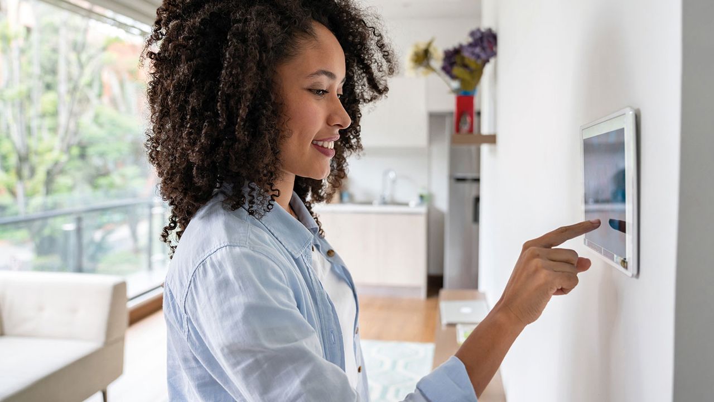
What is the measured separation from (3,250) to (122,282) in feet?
3.82

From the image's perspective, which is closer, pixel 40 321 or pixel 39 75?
pixel 40 321

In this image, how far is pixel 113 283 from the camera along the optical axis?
291cm

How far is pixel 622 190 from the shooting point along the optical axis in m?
0.68

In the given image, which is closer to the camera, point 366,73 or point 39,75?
point 366,73

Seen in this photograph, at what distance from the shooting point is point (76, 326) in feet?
9.31

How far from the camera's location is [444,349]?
2197 mm

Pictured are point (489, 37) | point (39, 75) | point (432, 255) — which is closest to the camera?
point (489, 37)

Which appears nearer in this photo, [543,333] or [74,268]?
[543,333]

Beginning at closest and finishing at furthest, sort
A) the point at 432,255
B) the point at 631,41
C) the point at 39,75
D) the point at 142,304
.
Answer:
the point at 631,41, the point at 39,75, the point at 142,304, the point at 432,255

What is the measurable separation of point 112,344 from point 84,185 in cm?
184

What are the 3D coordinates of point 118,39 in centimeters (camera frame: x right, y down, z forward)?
(-190, -128, 452)

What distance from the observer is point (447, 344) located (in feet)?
7.43

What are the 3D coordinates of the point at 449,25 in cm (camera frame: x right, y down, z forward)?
(97, -184, 598)

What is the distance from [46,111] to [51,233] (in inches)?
33.2

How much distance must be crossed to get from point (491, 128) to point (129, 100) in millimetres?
3313

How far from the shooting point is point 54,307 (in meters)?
2.86

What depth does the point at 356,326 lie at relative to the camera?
1145 millimetres

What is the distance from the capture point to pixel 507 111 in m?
2.09

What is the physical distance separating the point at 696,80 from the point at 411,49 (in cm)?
286

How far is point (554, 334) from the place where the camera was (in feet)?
3.80

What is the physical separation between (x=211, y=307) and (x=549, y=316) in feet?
2.54

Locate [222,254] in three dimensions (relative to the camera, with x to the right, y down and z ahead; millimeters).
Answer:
(-185, 74, 779)
